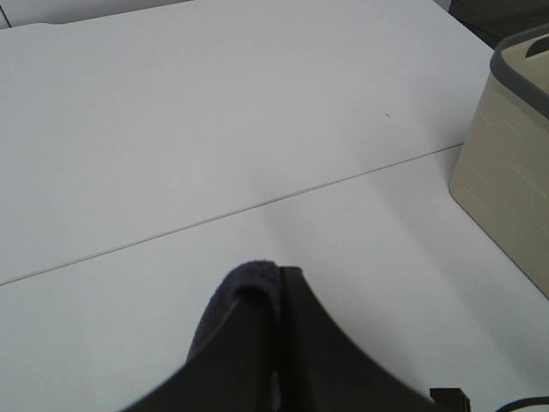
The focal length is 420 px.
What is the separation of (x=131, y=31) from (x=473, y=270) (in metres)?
0.74

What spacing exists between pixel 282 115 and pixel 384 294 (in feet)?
1.08

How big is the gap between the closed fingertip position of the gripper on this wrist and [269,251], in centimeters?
40.5

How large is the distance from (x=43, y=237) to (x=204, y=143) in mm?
250

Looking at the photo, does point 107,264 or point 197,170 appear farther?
point 197,170

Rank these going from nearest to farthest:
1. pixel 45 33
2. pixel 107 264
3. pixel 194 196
pixel 107 264
pixel 194 196
pixel 45 33

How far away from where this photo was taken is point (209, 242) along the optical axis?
53.4cm

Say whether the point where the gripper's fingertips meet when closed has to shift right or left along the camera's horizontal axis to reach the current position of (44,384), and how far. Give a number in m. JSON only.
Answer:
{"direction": "left", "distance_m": 0.231}

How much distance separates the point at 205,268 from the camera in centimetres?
51.0

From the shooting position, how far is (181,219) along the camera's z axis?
0.56m

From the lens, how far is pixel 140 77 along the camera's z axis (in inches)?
29.56

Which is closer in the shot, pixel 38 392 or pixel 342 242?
pixel 38 392

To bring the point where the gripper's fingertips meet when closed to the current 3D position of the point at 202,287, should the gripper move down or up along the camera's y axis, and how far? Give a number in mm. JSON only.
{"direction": "down", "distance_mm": 85}

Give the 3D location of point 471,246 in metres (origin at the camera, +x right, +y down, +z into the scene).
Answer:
(0.243, 0.073, 0.521)

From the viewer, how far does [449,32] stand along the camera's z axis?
0.82 m

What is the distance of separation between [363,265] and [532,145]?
218 mm

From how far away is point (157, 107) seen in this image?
70.0 cm

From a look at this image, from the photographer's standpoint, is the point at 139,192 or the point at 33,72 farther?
the point at 33,72

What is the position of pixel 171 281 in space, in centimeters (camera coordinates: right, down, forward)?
(-11.9, 11.1, 50.1)

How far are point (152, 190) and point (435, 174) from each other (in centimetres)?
39.5

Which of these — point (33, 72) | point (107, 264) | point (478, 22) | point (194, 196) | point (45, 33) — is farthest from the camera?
point (478, 22)

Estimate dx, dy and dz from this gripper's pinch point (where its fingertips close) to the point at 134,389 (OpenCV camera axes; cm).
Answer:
(-13.8, 17.0, 30.6)

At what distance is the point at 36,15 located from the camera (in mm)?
864

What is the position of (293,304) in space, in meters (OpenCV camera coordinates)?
(0.005, 0.026, 0.095)

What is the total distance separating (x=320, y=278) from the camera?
0.50 metres

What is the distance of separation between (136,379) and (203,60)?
551 mm

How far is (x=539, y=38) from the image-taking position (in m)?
0.46
